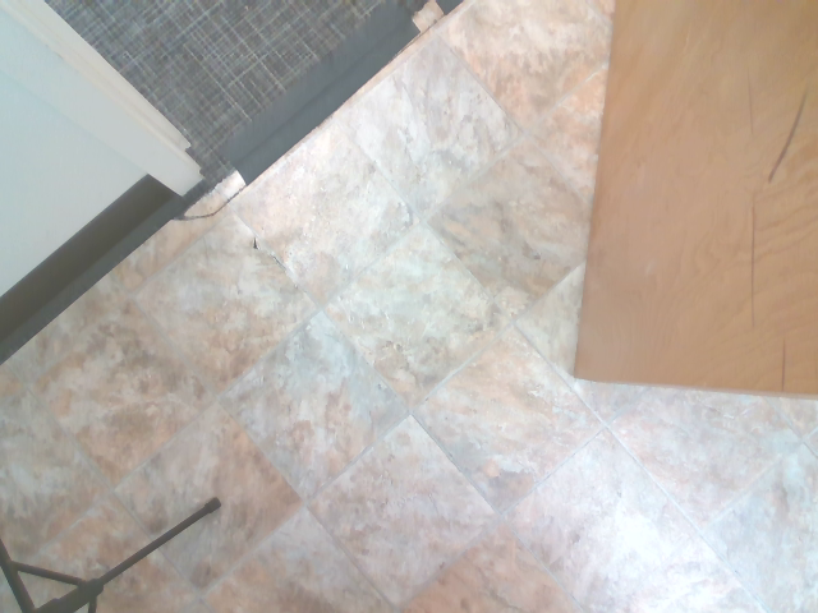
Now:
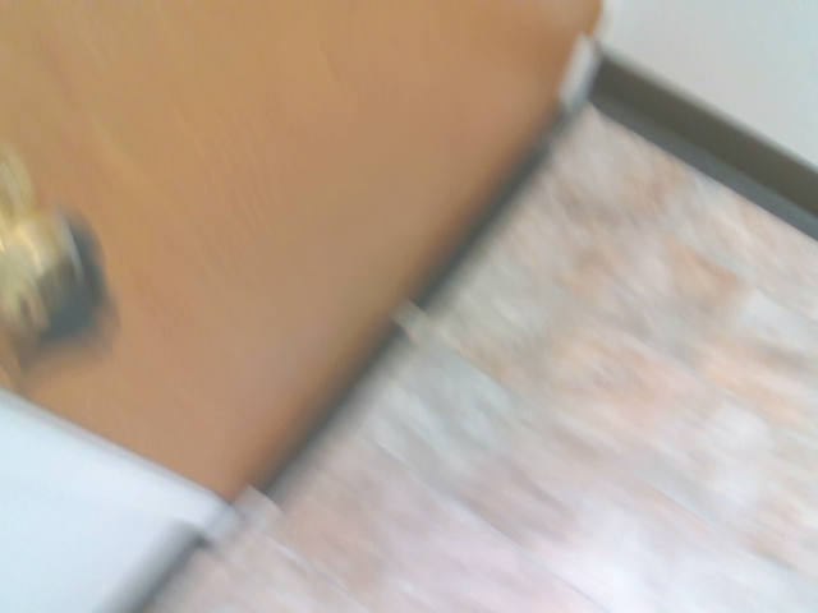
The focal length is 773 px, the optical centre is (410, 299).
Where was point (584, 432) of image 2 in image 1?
[574, 170]
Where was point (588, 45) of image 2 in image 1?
out of view
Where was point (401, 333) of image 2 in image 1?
[405, 20]
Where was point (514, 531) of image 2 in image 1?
[470, 252]
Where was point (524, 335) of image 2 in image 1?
[540, 51]
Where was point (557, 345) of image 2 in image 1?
[574, 70]
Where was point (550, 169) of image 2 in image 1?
out of view
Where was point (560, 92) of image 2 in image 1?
out of view
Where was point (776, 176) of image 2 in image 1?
out of view
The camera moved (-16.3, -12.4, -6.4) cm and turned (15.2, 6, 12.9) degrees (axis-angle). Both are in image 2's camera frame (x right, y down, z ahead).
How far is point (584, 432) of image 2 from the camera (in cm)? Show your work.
Same point in image 1: (574, 170)
Lens distortion: small
Without the rotation = (574, 170) rotated by (-15.2, -6, -12.9) degrees = (480, 352)
Disparity in x = 480 - 584 = -104 px
Pixels from centre = 480 - 410 = 70 px
Depth = (focal length * move right - pixels from centre * move ahead) / disparity = (773 * (-16.3) - 70 * (-6.4)) / (-104) = (-12599.9 - (-448)) / (-104) = -12151.9 / (-104) = 116.8 cm
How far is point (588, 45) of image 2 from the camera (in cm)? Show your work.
Same point in image 1: out of view, so can't triangulate
Depth ≈ 122.3 cm
